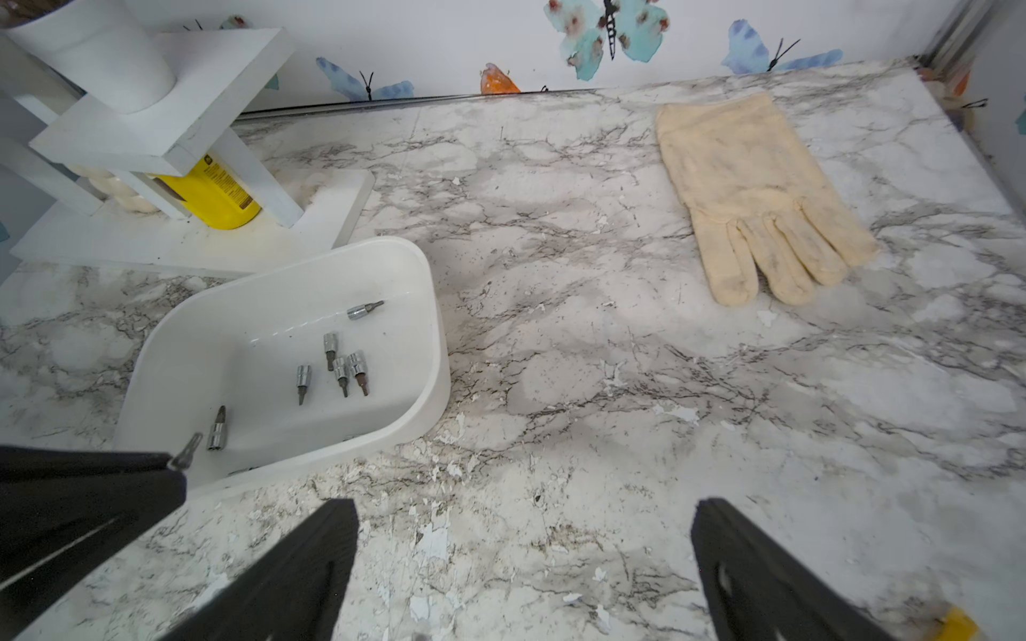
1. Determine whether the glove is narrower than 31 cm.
Yes.
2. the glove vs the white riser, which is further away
The white riser.
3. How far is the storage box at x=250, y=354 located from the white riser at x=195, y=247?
~16.5 cm.
